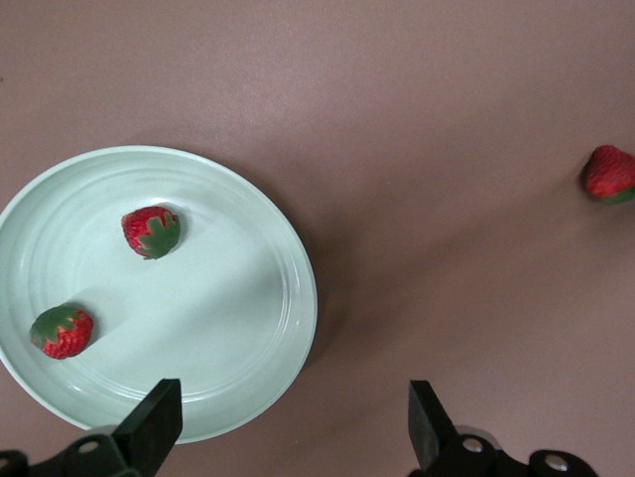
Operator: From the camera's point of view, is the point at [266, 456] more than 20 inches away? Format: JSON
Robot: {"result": false}
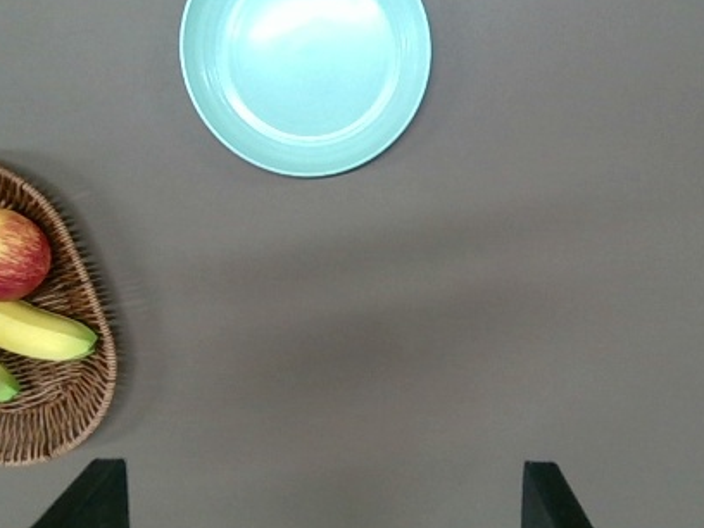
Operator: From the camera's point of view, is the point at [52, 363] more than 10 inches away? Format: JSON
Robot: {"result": true}
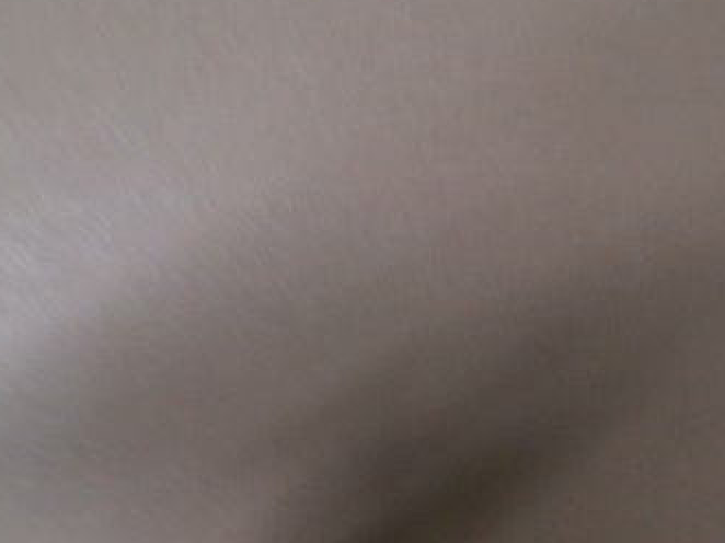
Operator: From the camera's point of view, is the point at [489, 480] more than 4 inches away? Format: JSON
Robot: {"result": true}
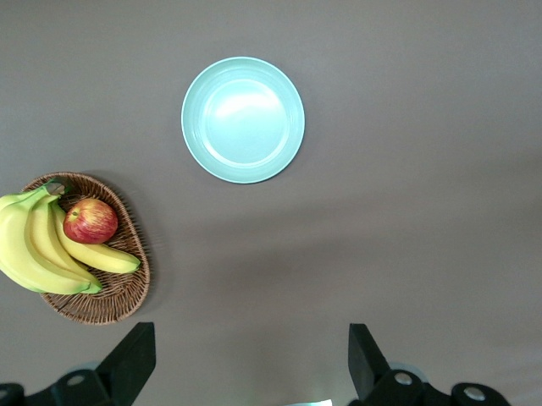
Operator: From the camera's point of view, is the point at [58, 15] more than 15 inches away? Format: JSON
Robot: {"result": true}
